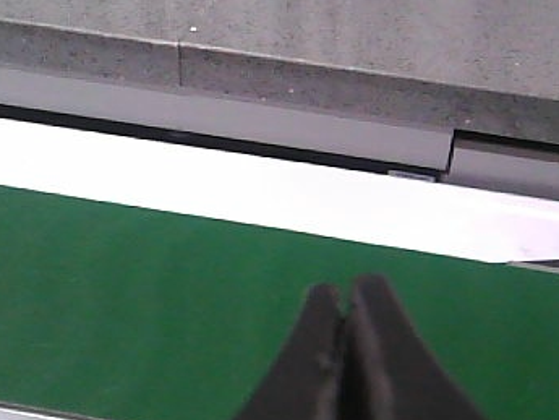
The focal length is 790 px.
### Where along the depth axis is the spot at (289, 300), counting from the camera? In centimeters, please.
42.7 cm.

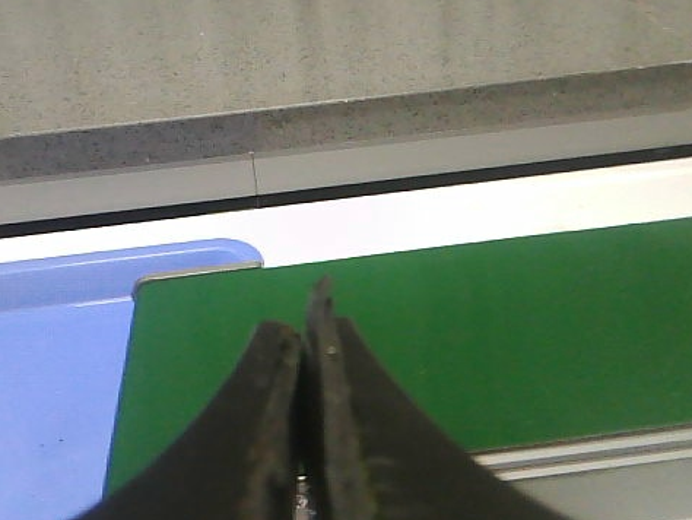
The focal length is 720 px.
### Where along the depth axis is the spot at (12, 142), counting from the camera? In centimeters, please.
53.6 cm.

